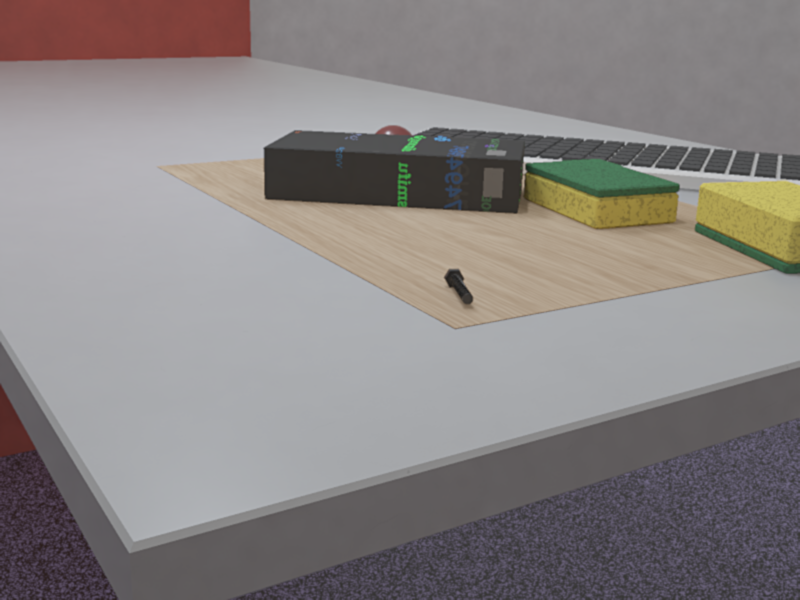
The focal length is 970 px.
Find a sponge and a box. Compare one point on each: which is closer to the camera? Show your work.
Sponge: pixel (753, 220), depth ≈ 57.6 cm
Box: pixel (395, 171), depth ≈ 68.2 cm
Comparison: 57.6 < 68.2
Closer: sponge
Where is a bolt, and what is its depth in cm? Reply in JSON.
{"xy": [458, 285], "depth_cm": 49.2}
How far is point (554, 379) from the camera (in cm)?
39.7
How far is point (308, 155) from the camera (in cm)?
68.8
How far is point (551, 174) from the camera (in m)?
0.683
